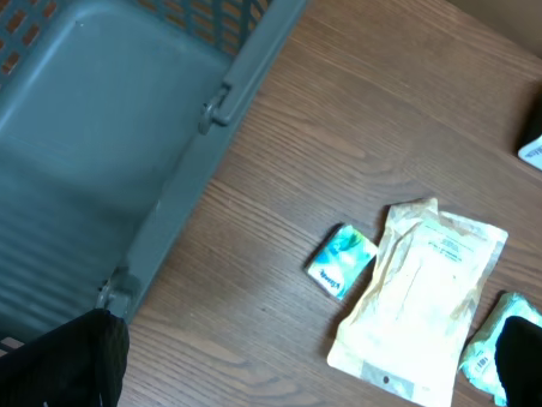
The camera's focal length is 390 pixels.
The beige pouch is to the right of the end effector, true? (Y/N)
=> Y
What advance is still needed to bring the fingertips level with the beige pouch?
=> 25.4 centimetres
Is the small teal packet located at the right of the gripper, in this picture? (Y/N)
=> Y
